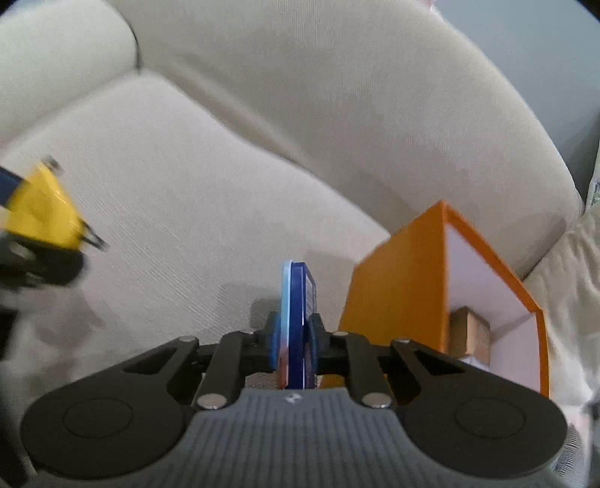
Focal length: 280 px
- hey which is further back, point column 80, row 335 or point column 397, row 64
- Point column 397, row 64.
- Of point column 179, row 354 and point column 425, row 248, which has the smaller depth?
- Point column 179, row 354.
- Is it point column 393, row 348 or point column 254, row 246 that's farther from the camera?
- Point column 254, row 246.
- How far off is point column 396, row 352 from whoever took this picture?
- 3.1 inches.
